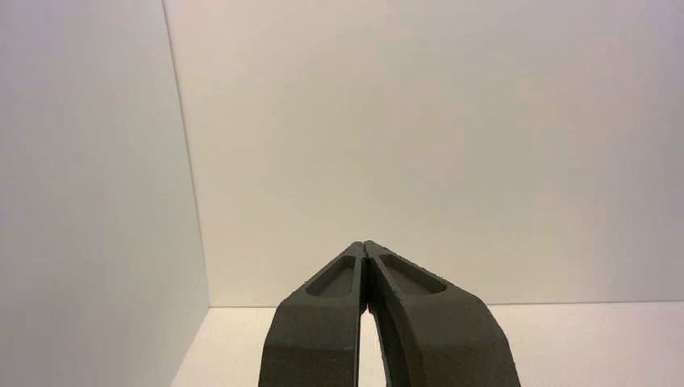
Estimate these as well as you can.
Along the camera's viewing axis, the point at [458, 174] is 581mm out.
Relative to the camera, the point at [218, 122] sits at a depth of 555mm.
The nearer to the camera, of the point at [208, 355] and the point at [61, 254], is the point at [61, 254].
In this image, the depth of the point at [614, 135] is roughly 554mm.
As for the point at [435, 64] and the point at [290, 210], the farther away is the point at [290, 210].
